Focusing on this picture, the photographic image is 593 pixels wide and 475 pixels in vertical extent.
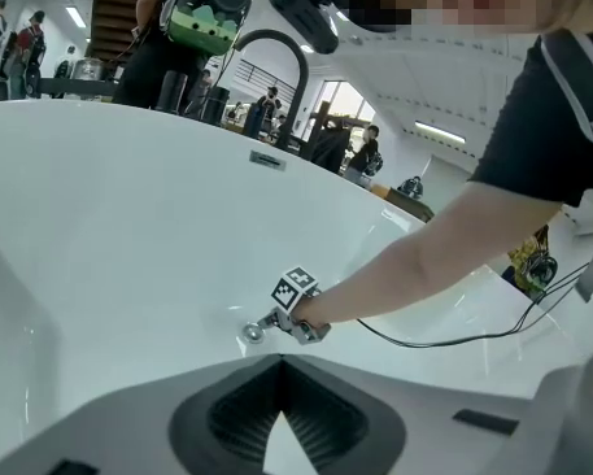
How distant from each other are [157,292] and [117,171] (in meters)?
0.270

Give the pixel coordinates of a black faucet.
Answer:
(304,69)

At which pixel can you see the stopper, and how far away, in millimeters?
(253,331), 473 millimeters

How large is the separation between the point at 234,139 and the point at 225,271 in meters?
0.331

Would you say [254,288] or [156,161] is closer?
[156,161]

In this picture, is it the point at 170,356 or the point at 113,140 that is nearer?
the point at 113,140

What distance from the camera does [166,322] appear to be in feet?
1.210

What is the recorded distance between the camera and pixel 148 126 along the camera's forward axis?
285 mm

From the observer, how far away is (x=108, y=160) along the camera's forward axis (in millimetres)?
249

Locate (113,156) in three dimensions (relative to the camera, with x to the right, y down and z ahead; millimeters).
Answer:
(-314, -153, 254)

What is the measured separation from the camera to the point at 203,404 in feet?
0.170

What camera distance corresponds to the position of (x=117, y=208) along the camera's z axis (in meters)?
0.284

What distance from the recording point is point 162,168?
0.326 metres

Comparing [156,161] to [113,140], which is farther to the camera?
[156,161]

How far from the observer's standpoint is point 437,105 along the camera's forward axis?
9.631ft

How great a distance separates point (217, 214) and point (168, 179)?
0.455ft

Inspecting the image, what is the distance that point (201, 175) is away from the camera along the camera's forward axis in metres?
0.390

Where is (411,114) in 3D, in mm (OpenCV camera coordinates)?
(2466, -2644, 3620)

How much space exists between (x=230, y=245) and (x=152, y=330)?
0.278 m
